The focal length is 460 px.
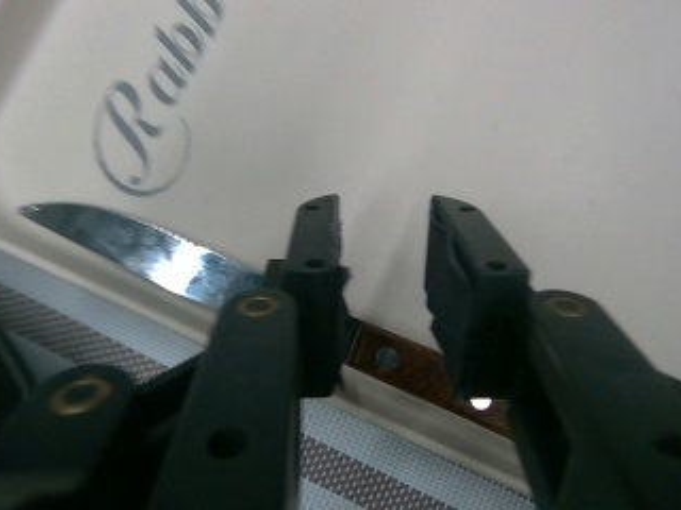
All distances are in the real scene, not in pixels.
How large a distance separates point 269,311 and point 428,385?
0.07 m

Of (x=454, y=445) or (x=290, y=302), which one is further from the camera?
(x=454, y=445)

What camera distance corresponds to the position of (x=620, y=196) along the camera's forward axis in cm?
13.7

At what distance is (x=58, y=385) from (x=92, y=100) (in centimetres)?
11.2

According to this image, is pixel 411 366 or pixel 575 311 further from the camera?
pixel 411 366

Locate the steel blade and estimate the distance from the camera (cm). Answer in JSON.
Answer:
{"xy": [145, 249], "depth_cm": 13.9}

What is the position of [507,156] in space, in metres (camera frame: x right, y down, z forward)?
(0.051, -0.030, 0.139)

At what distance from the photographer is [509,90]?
141 mm

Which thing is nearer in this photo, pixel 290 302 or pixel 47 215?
pixel 290 302

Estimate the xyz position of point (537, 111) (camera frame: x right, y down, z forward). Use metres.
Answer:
(0.061, -0.044, 0.140)

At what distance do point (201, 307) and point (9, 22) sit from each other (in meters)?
0.10

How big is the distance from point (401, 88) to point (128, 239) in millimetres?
95

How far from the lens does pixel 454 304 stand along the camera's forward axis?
0.276ft

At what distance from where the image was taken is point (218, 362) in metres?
0.06

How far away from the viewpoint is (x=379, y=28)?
0.14 metres

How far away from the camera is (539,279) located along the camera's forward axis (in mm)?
135

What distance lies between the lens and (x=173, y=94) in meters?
0.14

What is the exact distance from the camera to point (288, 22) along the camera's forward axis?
14.5cm
